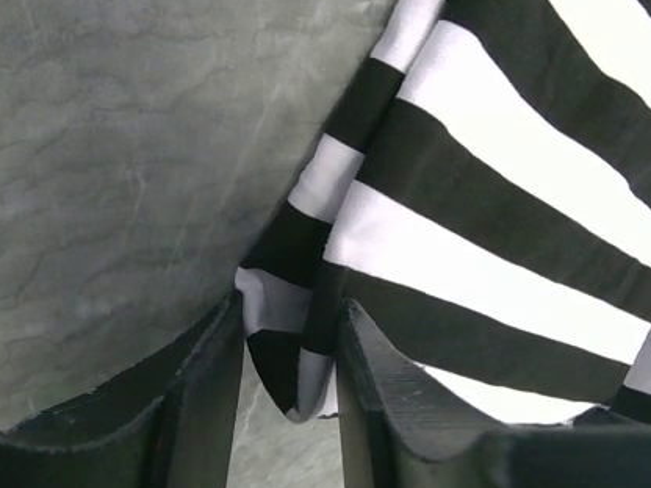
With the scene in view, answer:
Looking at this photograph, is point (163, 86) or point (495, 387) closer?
point (163, 86)

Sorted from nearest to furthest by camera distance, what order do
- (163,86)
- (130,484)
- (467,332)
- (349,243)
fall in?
(130,484)
(163,86)
(349,243)
(467,332)

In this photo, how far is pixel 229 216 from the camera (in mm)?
139

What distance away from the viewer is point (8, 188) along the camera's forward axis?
0.353ft

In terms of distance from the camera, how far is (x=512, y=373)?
202mm

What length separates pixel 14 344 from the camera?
4.82 inches

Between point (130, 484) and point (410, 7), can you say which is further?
point (410, 7)

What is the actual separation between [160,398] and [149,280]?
0.054 m

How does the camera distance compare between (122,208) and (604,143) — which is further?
(604,143)

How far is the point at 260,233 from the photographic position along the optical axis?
14.6 centimetres

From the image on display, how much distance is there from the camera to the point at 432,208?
15.3 centimetres

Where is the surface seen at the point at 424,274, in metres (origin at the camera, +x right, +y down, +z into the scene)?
(0.026, 0.008, 0.161)

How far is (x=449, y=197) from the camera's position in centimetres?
15.5

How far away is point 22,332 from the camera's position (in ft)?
0.400

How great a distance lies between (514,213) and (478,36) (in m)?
0.056

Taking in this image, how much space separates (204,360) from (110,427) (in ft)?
0.099

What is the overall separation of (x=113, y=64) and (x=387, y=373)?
7.2 cm

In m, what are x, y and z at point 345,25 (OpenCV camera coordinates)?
(0.004, -0.047, 0.133)

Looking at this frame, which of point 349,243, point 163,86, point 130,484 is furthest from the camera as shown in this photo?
point 349,243

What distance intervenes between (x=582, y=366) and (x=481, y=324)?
0.223 feet

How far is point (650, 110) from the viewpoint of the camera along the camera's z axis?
7.31 inches

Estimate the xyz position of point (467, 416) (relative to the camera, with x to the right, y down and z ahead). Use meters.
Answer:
(0.018, 0.023, 0.081)

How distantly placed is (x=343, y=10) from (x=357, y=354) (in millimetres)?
73
